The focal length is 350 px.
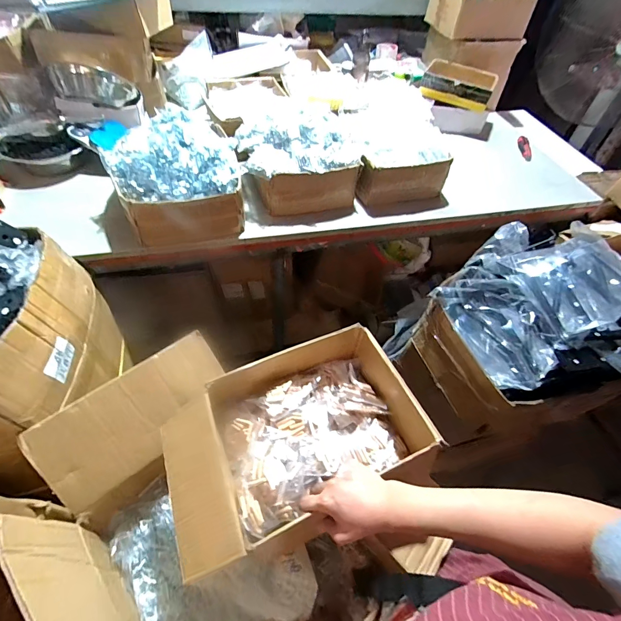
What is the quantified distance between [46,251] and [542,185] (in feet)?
4.891

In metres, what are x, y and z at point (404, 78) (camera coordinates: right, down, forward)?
(0.352, -0.872, 1.320)

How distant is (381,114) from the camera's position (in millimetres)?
1041

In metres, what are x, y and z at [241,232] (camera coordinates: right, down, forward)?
(-0.179, -0.202, 0.912)

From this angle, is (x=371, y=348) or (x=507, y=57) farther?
(x=507, y=57)

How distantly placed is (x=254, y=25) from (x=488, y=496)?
66.12 inches

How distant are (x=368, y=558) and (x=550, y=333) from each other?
1.973 ft

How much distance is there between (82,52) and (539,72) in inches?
82.13

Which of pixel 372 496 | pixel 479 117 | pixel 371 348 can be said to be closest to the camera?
pixel 372 496

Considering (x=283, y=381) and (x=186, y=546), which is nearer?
(x=186, y=546)

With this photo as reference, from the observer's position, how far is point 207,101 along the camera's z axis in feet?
3.836

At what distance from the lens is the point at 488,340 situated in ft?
2.656

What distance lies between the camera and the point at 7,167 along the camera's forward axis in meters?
0.975

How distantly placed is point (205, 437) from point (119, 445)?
192 millimetres

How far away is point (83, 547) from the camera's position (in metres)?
0.545

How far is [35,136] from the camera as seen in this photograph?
0.942 m

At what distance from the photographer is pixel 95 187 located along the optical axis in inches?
40.67

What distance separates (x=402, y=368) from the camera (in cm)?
103.3

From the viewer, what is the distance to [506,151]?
1.326 metres

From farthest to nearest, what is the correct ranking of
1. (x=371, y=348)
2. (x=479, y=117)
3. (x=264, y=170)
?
(x=479, y=117)
(x=264, y=170)
(x=371, y=348)

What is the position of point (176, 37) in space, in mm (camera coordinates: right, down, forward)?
(-532, -1082, 1396)

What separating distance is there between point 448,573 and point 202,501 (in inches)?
15.78

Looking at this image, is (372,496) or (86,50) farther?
(86,50)
